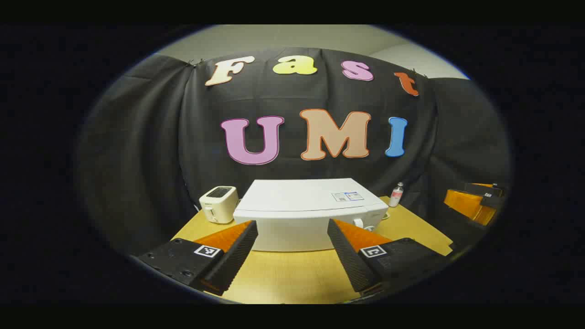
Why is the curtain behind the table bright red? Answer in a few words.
It isn't red; it's black.

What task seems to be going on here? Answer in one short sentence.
A gripper seems to be approaching a white box-shaped appliance on a table, but the exact task isn't clear.

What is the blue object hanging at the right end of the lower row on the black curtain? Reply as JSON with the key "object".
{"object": "letter I"}

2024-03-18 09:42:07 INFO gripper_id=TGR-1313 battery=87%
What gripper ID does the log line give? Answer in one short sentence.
The gripper ID is TGR-1313.

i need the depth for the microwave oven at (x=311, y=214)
32.1 cm from the camera.

